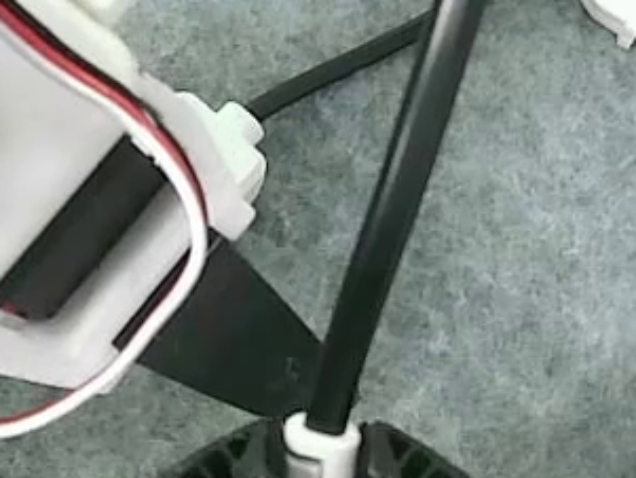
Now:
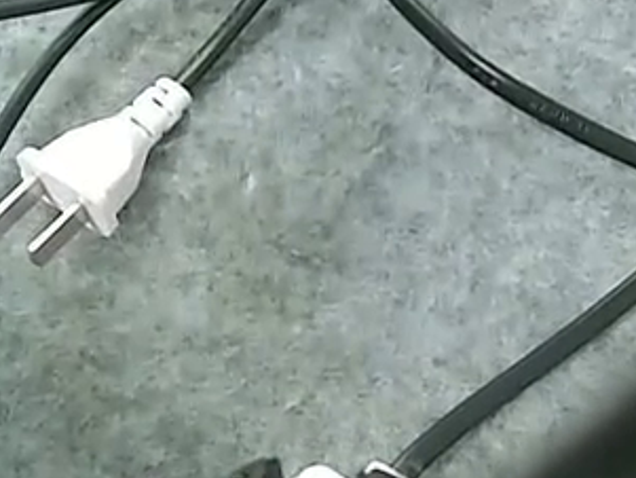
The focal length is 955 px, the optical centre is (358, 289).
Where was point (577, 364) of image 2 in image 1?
[401, 64]
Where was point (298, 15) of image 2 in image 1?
out of view
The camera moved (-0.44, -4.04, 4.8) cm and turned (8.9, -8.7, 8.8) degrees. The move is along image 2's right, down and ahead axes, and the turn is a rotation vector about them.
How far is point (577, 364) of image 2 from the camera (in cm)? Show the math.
Match in image 1: (401, 64)
Lens distortion: small
Without the rotation = (401, 64) rotated by (-8.9, 8.7, -8.8) degrees = (522, 199)
Shift in y = 199 - 364 = -165 px
Pixels from centre = 199 - 289 = -90 px
Depth = (focal length · move down - pixels from centre · move ahead) / shift = (955 · (-4.04) - (-90) · 4.8) / (-165) = (-3858.2 - (-432)) / (-165) = -3426.2 / (-165) = 20.8 cm
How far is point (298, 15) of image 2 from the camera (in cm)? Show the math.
Match in image 1: out of view, so can't triangulate
Estimated depth ≈ 24.1 cm
